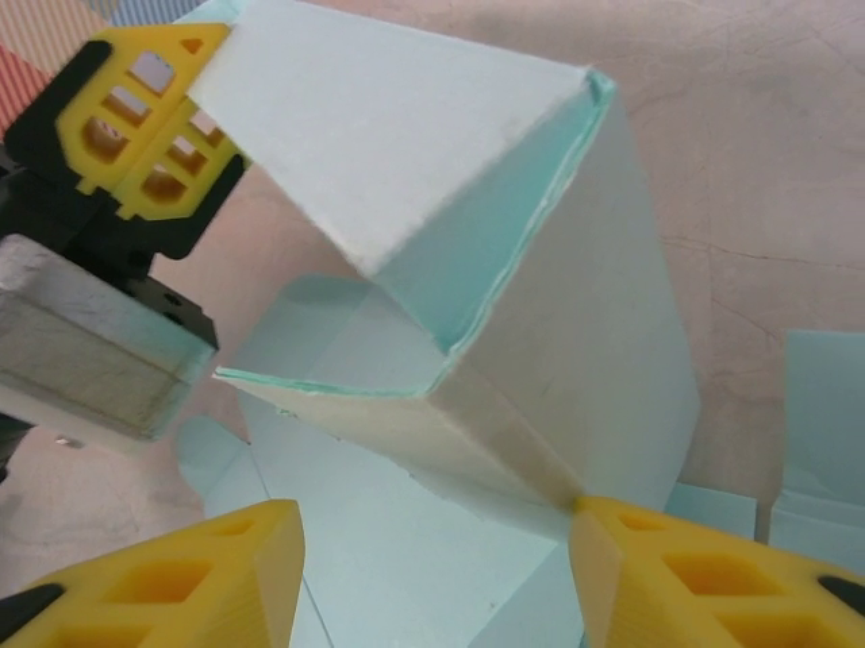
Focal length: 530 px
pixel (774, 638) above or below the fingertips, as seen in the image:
below
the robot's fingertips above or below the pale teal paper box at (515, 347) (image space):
below
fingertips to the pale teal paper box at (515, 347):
right 10 millimetres, then up 38 millimetres, then back 5 millimetres
